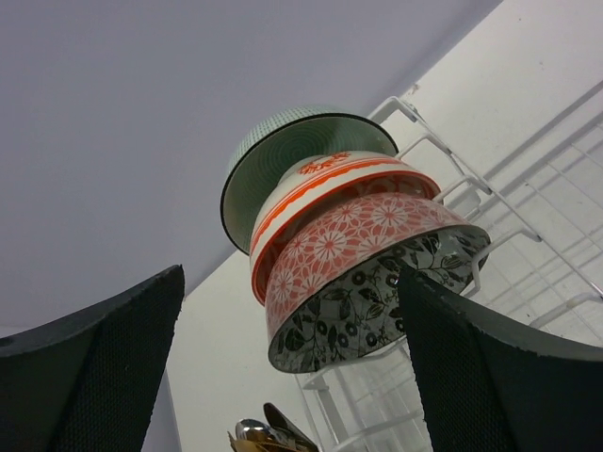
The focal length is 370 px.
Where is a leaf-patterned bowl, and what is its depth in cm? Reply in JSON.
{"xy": [332, 296], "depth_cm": 22.6}
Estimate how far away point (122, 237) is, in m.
0.560
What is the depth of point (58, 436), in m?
0.077
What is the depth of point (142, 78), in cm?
40.8
